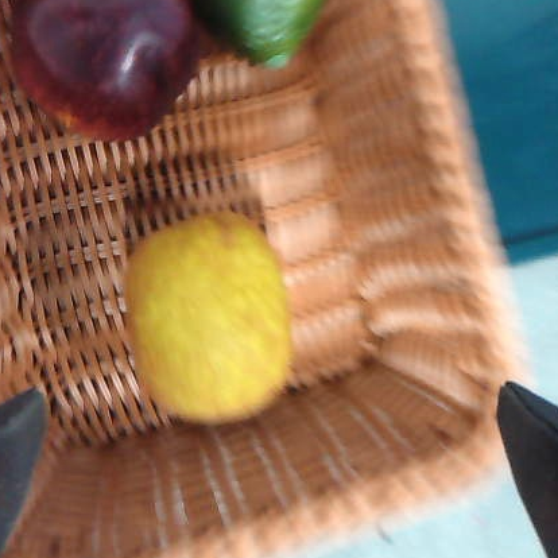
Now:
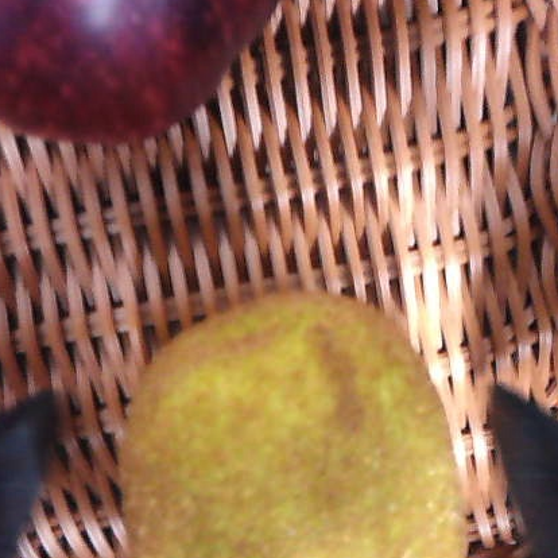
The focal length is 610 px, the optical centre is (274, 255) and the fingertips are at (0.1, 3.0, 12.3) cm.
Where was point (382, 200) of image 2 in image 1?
[251, 182]
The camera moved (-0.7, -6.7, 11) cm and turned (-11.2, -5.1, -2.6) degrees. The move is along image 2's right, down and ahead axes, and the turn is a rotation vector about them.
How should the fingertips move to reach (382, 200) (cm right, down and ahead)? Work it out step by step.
In image 1: (251, 182)
Lens distortion: small
Without the rotation = (251, 182) rotated by (11.2, 5.1, 2.6) degrees = (312, 57)
Disparity in y = 57 - 200 = -143 px
Pixels from centre = 57 - 255 = -198 px
Depth = (focal length × move down - pixels from centre × move ahead) / disparity = (610 × (-6.7) - (-198) × 11) / (-143) = (-4087 - (-2178)) / (-143) = -1909 / (-143) = 13.3 cm
Right of the camera = (x - centre x) × depth / focal length = (382 - 274) × 13.3 / 610 = 2.4 cm
Down from the camera = (y - centre y) × depth / focal length = (200 - 255) × 13.3 / 610 = -1.2 cm
Offset = (right, down, depth) - fingertips = (2.4, -1.2, 13.3) - (0.1, 3.0, 12.3) = (2.3, -4.2, 1.0) cm
Between the fingers? no
